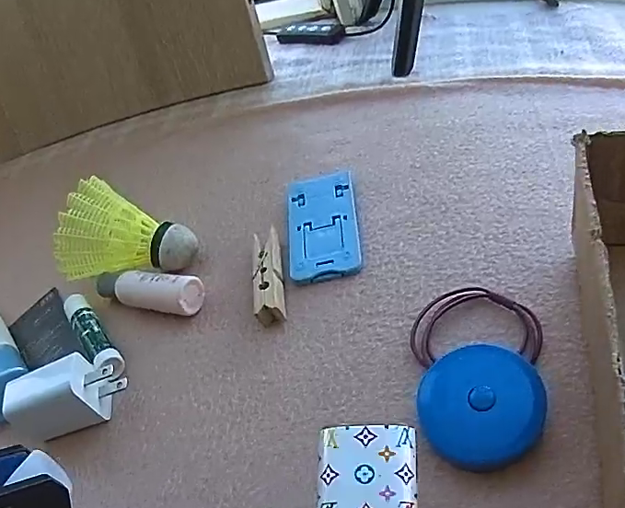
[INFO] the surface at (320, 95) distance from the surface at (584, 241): 25.9 cm.
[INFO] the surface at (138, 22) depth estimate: 45.6 cm.
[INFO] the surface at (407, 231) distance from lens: 29.2 cm.
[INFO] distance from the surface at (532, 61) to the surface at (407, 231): 21.4 cm.
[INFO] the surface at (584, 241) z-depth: 20.0 cm.
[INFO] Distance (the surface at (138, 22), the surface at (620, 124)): 38.3 cm.
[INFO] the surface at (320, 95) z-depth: 41.4 cm.
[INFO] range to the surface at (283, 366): 25.3 cm.
